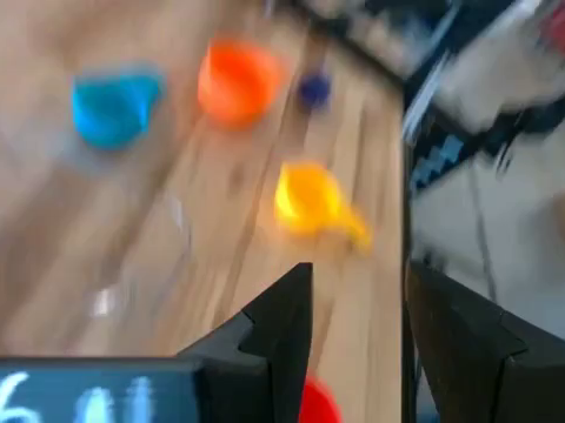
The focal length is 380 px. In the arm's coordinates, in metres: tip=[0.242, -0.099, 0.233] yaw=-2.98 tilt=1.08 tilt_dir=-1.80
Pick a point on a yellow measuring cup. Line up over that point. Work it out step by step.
Yellow measuring cup: at (312, 210)
Going straight down, the gripper lands at: (145, 399)
Error right in the image: about 0.124 m
Error up in the image: about 0.208 m
Image right, in the arm's axes = (cos(yaw), sin(yaw)) = (cos(-2.98), sin(-2.98)) = (-0.987, -0.161)
Image up, in the arm's axes = (-sin(yaw), cos(yaw)) = (0.161, -0.987)
Move = error right * image right + error up * image up = 0.124 * (-0.987, -0.161) + 0.208 * (0.161, -0.987) = (-0.089, -0.225) m
Goal = tip + move = (0.242, -0.099) + (-0.089, -0.225) = (0.153, -0.324) m
Length of the move = sqrt((-0.089)^2 + (-0.225)^2) = 0.242 m
Already lined up (within 0.02 m)? 0.242 >= 0.02, so no
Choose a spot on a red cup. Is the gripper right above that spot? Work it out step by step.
Red cup: at (323, 401)
Going straight down, the gripper lands at: (145, 399)
Error right in the image: about 0.131 m
Error up in the image: about 0.006 m
Image right, in the arm's axes = (cos(yaw), sin(yaw)) = (cos(-2.98), sin(-2.98)) = (-0.987, -0.161)
Image up, in the arm's axes = (-sin(yaw), cos(yaw)) = (0.161, -0.987)
Move = error right * image right + error up * image up = 0.131 * (-0.987, -0.161) + 0.006 * (0.161, -0.987) = (-0.128, -0.027) m
Goal = tip + move = (0.242, -0.099) + (-0.128, -0.027) = (0.114, -0.126) m
Length of the move = sqrt((-0.128)^2 + (-0.027)^2) = 0.131 m
Lined up (within 0.02 m)? 0.131 >= 0.02, so no
